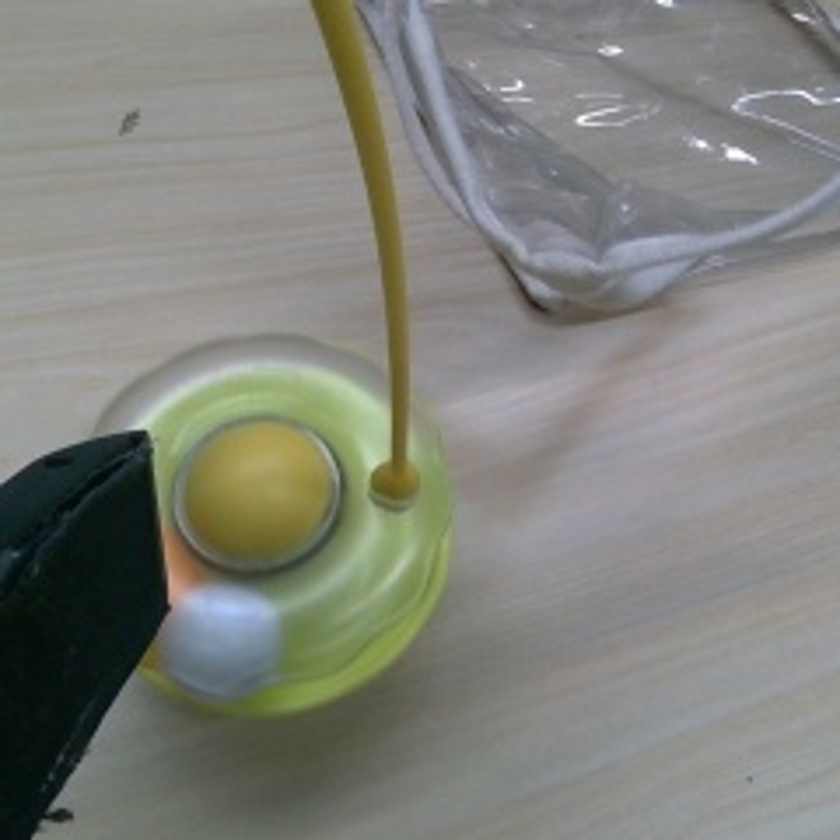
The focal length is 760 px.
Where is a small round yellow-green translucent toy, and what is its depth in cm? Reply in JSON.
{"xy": [278, 526], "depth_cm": 16.4}
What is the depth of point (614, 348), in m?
0.282
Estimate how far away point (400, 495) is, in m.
0.174
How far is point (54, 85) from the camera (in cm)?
30.9
